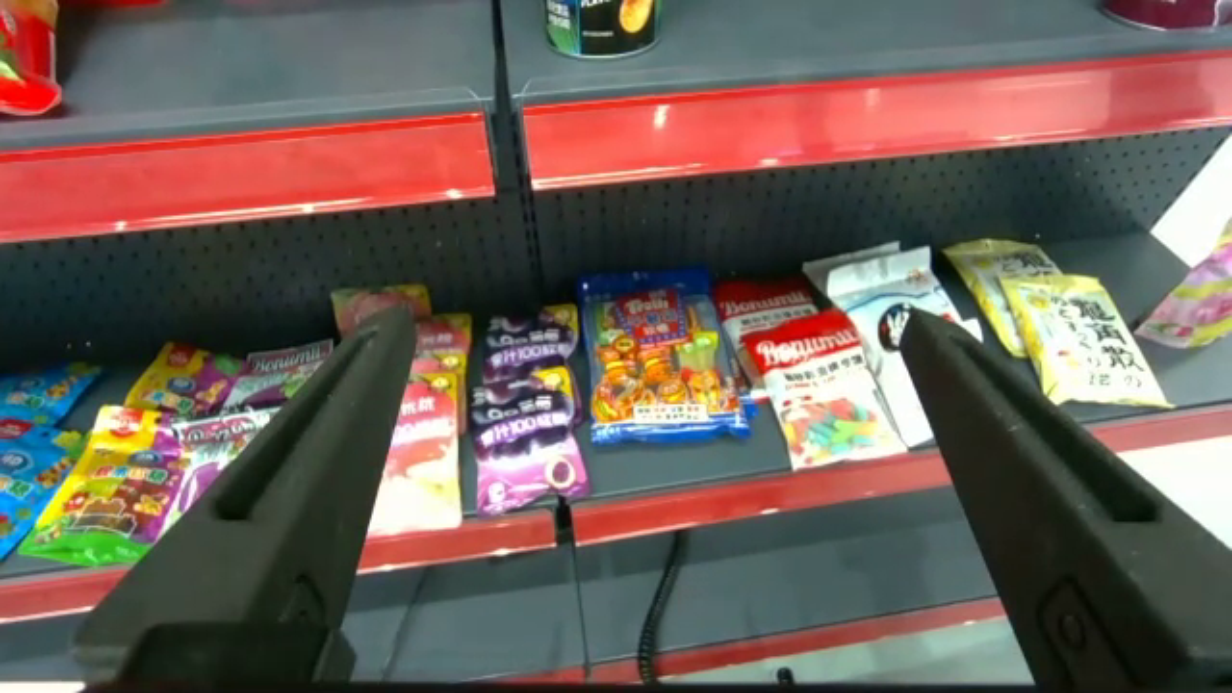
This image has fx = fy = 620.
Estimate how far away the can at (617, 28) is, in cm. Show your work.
True size ≈ 6.0 cm
Opposite edges: (547, 28), (657, 28)
Size in the image = 657 − 547 = 110 px
Depth = focal length × true size ÷ size in the image = 620 × 6.0 ÷ 110 = 33.8 cm
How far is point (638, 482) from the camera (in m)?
0.627
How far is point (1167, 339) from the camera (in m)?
0.762
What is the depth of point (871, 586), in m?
0.979
